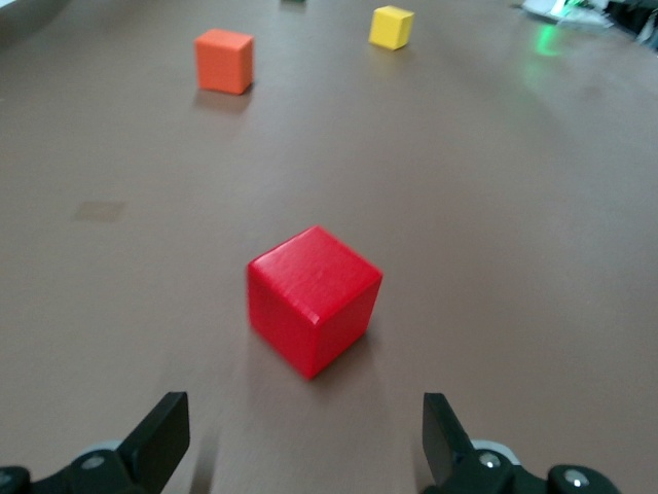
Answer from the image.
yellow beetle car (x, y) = Not in this picture
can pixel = Not found
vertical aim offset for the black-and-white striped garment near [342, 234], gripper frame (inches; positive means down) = Black-and-white striped garment not found
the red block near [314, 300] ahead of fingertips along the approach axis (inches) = 0.7
